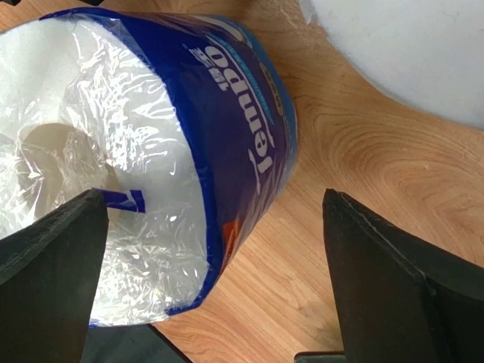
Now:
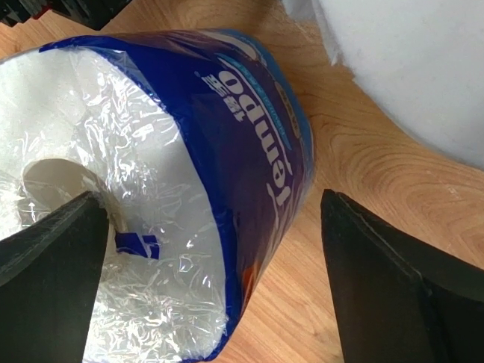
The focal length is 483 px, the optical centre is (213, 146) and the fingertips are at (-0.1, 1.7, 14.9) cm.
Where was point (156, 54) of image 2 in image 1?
[147, 26]
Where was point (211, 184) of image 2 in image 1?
[194, 142]
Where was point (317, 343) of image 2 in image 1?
[302, 317]
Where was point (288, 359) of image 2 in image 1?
[274, 334]
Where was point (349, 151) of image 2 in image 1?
[330, 130]
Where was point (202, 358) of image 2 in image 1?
[186, 307]
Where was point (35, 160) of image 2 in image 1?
[32, 124]
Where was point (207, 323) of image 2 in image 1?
[190, 270]
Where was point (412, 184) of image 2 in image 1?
[390, 161]
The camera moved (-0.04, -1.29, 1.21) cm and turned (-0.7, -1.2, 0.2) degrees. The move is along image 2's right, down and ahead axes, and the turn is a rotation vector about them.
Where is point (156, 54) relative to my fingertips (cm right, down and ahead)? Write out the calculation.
In image 1: (147, 26)
Lens distortion: small
Corrected for the turn = (147, 26) rotated by (0.7, 1.2, -0.2) degrees = (157, 20)
Shift in y = 20 − 54 = -34 px
Pixels from centre = 20 − 146 = -126 px
Depth = (focal length × move down − pixels from centre × move ahead) / shift = (483 × (-1.29) − (-126) × 1.21) / (-34) = (-623.07 − (-152.46)) / (-34) = -470.61 / (-34) = 13.8 cm
Right of the camera = (x − centre x) × depth / focal length = (156 − 213) × 13.8 / 483 = -1.6 cm
Down from the camera = (y − centre y) × depth / focal length = (54 − 146) × 13.8 / 483 = -2.6 cm
Offset = (right, down, depth) − fingertips = (-1.6, -2.6, 13.8) − (-0.1, 1.7, 14.9) = (-1.5, -4.3, -1.1) cm
Between the fingers? no
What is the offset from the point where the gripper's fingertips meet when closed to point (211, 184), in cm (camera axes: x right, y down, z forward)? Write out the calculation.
In image 1: (194, 142)
Lens distortion: small
Corrected for the turn = (194, 142) rotated by (0.7, 1.2, -0.2) degrees = (204, 136)
Shift in y = 136 − 184 = -48 px
Pixels from centre = 136 − 146 = -10 px
Depth = (focal length × move down − pixels from centre × move ahead) / shift = (483 × (-1.29) − (-10) × 1.21) / (-48) = (-623.07 − (-12.1)) / (-48) = -610.97 / (-48) = 12.7 cm
Right of the camera = (x − centre x) × depth / focal length = (211 − 213) × 12.7 / 483 = -0.1 cm
Down from the camera = (y − centre y) × depth / focal length = (184 − 146) × 12.7 / 483 = 1.0 cm
Offset = (right, down, depth) − fingertips = (-0.1, 1.0, 12.7) − (-0.1, 1.7, 14.9) = (0.0, -0.7, -2.2) cm
Between the fingers? no
